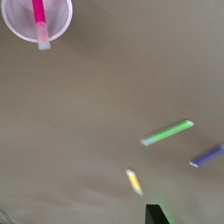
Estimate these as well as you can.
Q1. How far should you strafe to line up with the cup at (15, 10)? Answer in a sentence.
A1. Laterally, the cup at (15, 10) lies away from the gripper tips by 89 millimetres left.

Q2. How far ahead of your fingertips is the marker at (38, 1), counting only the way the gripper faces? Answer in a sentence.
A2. Only counting the approach direction, the marker at (38, 1) is forward of the fingertip plane by 232 millimetres.

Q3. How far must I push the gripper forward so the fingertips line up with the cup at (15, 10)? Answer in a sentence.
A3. Only counting the approach direction, the cup at (15, 10) is forward of the fingertip plane by 244 millimetres.

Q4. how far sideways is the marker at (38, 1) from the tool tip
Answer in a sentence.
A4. For the fingers to line up with the marker at (38, 1), the hand should shift 55 millimetres left.

